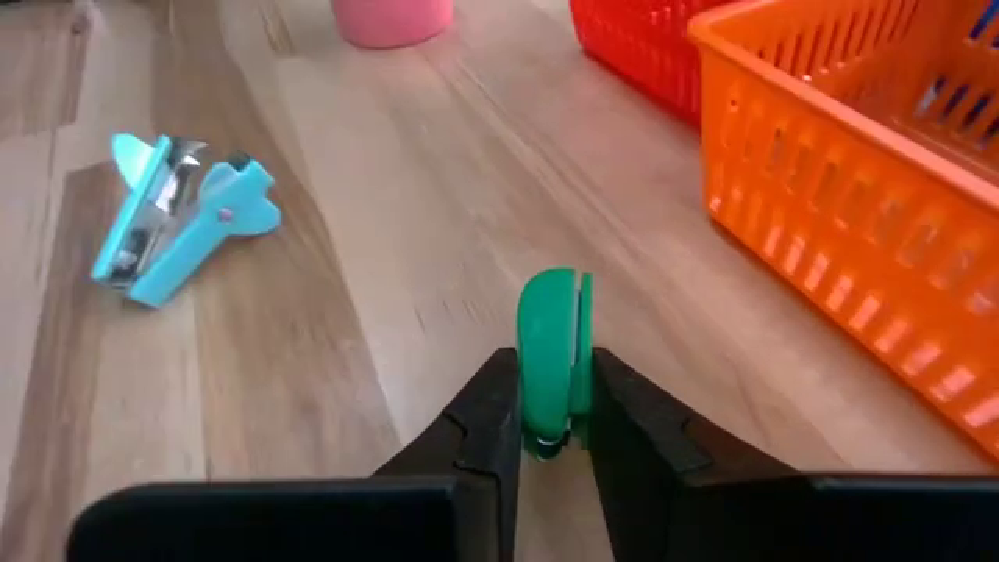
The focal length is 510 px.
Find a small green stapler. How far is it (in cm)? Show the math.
Position in the image: (545, 362)
Endpoints: (554, 267), (554, 455)
Size in the image = 455 - 267 = 188 px
True size ≈ 3.9 cm
Distance from the camera = focal length × true size / size in the image = 510 × 3.9 / 188 = 10.6 cm
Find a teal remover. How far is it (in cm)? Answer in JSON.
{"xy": [174, 217], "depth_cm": 15.6}
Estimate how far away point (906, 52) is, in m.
0.163
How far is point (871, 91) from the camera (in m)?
0.167
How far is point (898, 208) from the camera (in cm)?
9.4
